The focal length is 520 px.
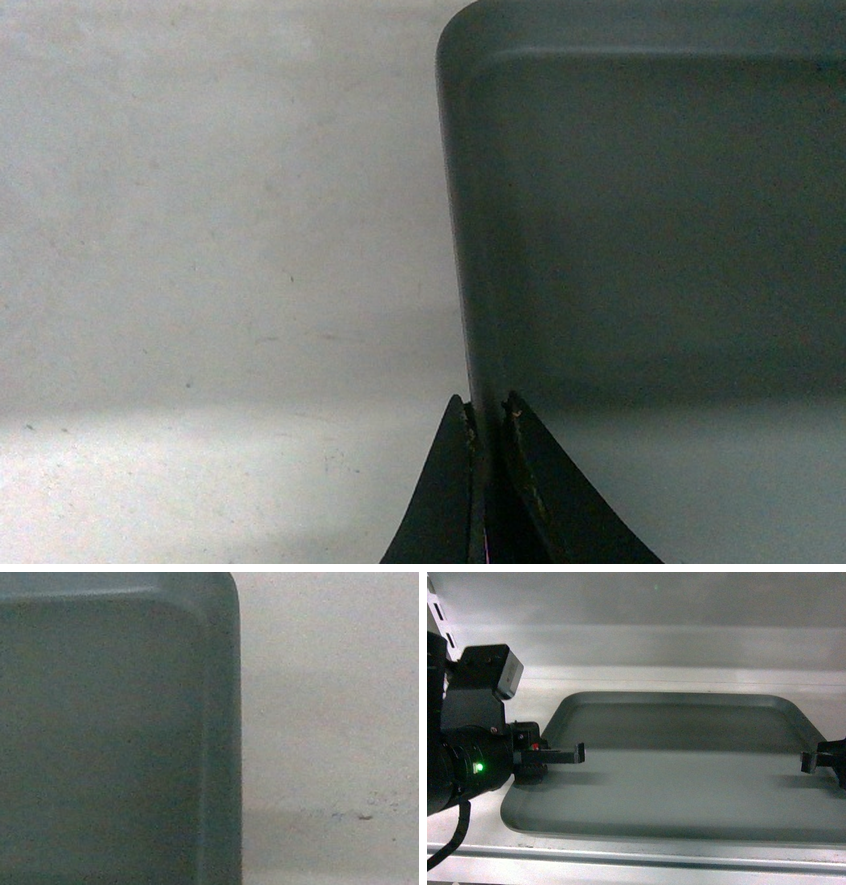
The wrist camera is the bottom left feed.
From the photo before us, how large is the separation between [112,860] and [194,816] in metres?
0.022

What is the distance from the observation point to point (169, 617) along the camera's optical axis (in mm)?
164

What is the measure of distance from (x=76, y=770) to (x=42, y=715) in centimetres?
2.3

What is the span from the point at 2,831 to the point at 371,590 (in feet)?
0.595

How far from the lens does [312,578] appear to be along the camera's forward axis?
0.237 m

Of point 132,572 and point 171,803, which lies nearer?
point 171,803

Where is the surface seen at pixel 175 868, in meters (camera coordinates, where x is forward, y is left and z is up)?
(0.112, 0.008, -0.031)

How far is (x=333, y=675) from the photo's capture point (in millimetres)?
200

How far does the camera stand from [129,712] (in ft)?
0.464

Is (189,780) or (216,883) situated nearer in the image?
(216,883)

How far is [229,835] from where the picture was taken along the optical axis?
123 millimetres

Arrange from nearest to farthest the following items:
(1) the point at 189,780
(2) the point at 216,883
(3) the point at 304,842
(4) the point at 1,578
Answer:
(2) the point at 216,883, (1) the point at 189,780, (3) the point at 304,842, (4) the point at 1,578

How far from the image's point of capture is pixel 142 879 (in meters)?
0.110

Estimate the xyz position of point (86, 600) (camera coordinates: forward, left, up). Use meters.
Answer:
(0.171, 0.040, 0.041)

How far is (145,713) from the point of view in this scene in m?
0.141

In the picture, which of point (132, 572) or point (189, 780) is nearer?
point (189, 780)

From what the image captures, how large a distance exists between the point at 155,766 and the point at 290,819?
0.050m

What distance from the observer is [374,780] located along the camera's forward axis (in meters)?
0.169

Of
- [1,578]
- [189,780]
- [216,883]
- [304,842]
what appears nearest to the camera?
[216,883]

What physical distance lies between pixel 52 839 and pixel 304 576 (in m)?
0.170

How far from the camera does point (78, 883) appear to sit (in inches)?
4.32

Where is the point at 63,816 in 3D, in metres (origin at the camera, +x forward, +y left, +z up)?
(0.121, 0.035, -0.021)

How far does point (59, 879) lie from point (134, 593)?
9.8 cm
